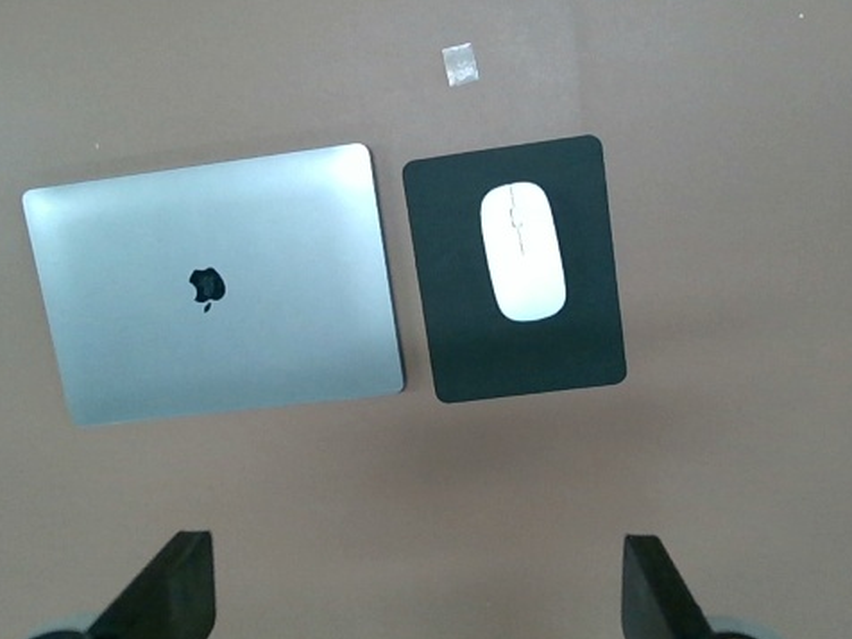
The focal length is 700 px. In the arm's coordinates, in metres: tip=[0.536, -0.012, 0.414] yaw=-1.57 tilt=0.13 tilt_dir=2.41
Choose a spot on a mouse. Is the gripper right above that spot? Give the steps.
Mouse: pixel (523, 251)
Going straight down, the gripper lands at: (494, 270)
Offset right in the picture ≈ 0.024 m
Offset up in the picture ≈ 0.016 m
Picture right, in the arm's axes = (cos(yaw), sin(yaw)) = (cos(-1.57), sin(-1.57)) = (0.001, -1.000)
Picture up, in the arm's axes = (-sin(yaw), cos(yaw)) = (1.000, 0.001)
Move = offset right * picture right + offset up * picture up = 0.024 * (0.001, -1.000) + 0.016 * (1.000, 0.001) = (0.016, -0.024) m
Goal = tip + move = (0.536, -0.012) + (0.016, -0.024) = (0.552, -0.036) m
Length of the move = sqrt(0.016^2 + (-0.024)^2) = 0.029 m
Lined up (within 0.02 m)? 0.029 >= 0.02, so no
